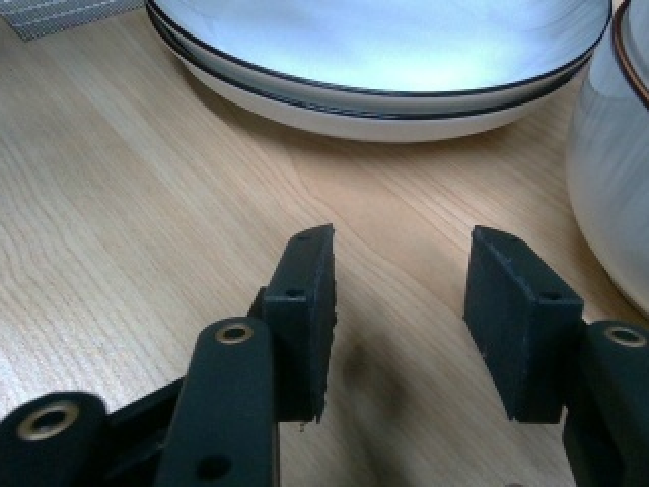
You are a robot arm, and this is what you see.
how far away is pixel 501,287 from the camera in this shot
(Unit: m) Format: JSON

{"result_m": 0.079}

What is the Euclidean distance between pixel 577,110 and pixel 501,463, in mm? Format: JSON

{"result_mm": 92}

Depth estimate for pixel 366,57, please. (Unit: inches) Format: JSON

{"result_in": 7.3}

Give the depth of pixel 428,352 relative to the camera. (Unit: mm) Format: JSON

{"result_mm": 116}

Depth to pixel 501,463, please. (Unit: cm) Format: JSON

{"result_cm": 10.0}

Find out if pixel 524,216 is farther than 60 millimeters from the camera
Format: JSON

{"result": true}

